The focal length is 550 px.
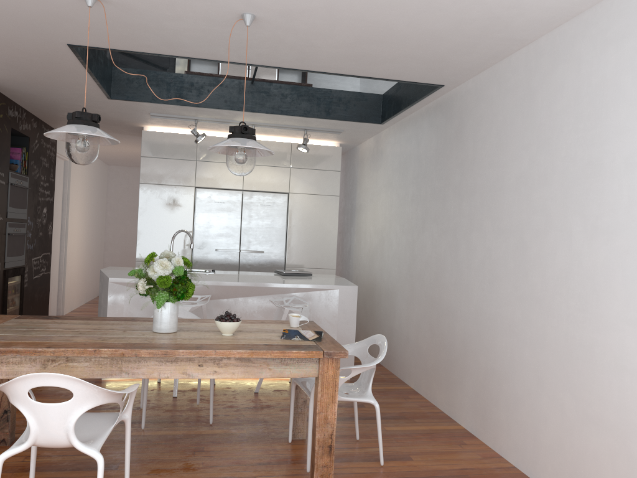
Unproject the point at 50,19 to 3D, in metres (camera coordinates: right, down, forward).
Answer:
(-1.60, -1.31, 3.29)

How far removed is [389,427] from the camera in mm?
3817

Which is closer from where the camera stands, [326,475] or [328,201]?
[326,475]

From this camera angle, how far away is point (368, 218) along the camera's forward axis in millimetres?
6489

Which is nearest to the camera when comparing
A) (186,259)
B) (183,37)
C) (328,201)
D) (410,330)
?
(186,259)

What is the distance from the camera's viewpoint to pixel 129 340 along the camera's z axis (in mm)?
2716

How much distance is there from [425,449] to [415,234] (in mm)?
2060

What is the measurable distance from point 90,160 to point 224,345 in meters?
1.21

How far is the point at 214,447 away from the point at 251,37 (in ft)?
8.23

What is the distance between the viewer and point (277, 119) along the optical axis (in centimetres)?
580

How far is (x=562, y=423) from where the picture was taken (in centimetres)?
284

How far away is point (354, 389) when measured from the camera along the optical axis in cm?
335

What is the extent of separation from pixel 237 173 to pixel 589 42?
193 centimetres

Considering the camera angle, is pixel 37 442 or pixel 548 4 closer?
pixel 37 442

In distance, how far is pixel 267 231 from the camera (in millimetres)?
6737

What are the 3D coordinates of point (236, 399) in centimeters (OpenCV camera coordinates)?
(-64, 125, 429)

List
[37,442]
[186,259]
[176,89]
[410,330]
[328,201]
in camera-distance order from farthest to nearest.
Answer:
[328,201], [176,89], [410,330], [186,259], [37,442]

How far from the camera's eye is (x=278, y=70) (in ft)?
16.6

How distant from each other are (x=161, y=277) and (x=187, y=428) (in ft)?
4.08

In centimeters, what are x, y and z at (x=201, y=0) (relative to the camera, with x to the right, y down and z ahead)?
(-62, -126, 292)

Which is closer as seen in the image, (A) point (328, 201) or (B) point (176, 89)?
(B) point (176, 89)

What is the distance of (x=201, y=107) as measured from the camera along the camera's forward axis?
537 centimetres

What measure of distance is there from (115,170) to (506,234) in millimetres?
9006
